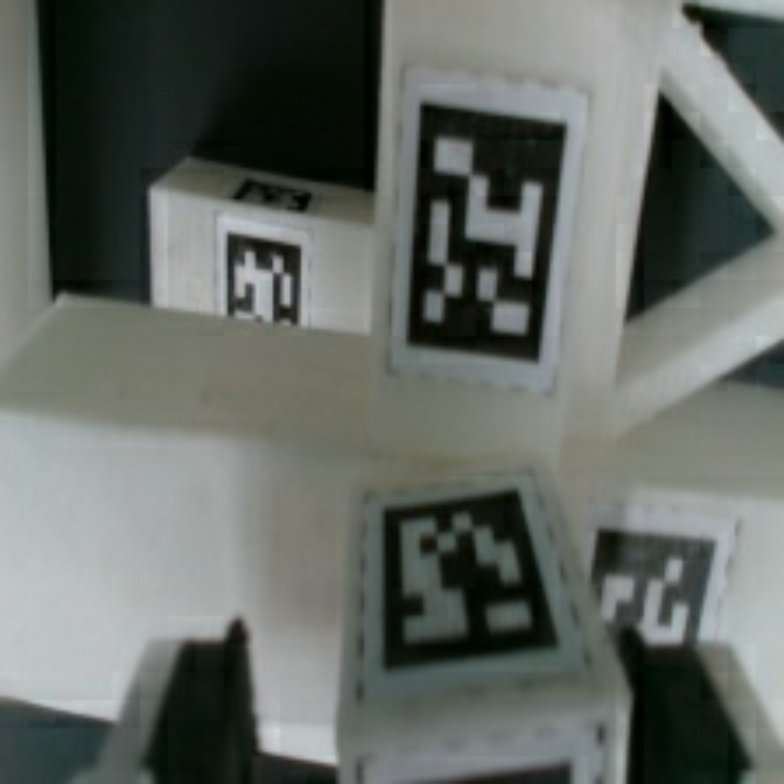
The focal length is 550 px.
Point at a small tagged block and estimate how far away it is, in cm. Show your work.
Position in the image: (477, 649)
Endpoints: (344, 628), (600, 628)
Size in pixels = 600 − 344 = 256 px
Real size ≈ 3.0 cm
Distance = focal length × real size / size in pixels = 550 × 3.0 / 256 = 6.4 cm
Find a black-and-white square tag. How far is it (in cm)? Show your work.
Position in the image: (488, 166)
Endpoints: (400, 221), (567, 240)
Size in pixels = √((567 − 400)² + (240 − 221)²) = 168 px
Real size ≈ 2.4 cm
Distance = focal length × real size / size in pixels = 550 × 2.4 / 168 = 7.9 cm
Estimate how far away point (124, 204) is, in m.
0.179
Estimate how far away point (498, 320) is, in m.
0.083
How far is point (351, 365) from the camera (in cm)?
10.3
